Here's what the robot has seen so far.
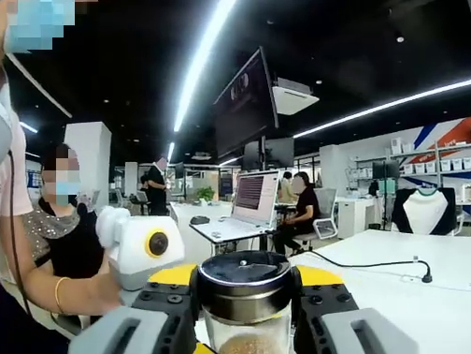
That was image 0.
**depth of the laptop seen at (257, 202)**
Roughly 0.87 m.

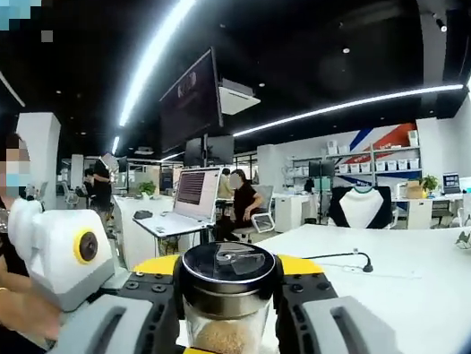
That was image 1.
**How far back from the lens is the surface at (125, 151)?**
Roughly 5.79 m.

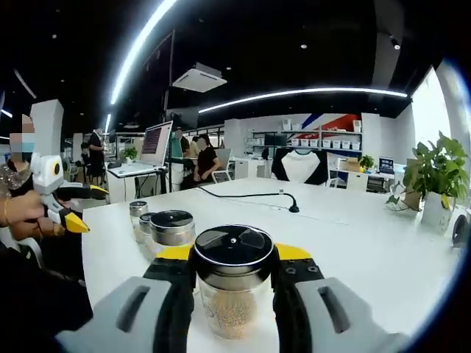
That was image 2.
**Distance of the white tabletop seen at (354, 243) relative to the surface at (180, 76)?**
Roughly 3.56 m.

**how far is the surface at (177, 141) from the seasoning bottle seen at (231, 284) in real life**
Roughly 2.02 m.

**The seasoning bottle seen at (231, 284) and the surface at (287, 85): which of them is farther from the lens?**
The surface at (287, 85).

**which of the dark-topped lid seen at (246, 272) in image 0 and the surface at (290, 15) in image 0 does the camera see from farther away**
The surface at (290, 15) in image 0.

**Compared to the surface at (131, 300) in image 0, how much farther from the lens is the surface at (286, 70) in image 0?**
Roughly 2.61 m.

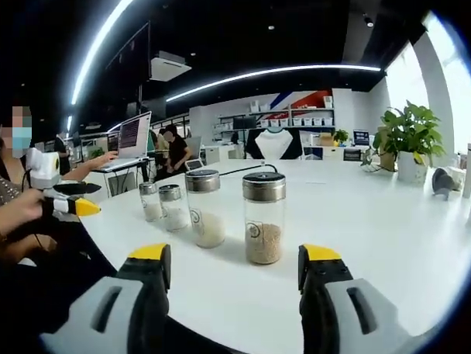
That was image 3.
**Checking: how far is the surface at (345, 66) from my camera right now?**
Roughly 2.31 m.

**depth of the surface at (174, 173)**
Roughly 2.20 m.

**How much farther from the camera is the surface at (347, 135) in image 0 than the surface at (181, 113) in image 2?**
3.13 m.

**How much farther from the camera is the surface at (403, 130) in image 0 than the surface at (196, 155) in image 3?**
1.30 m.

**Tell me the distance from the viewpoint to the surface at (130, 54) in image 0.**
Roughly 2.14 m.

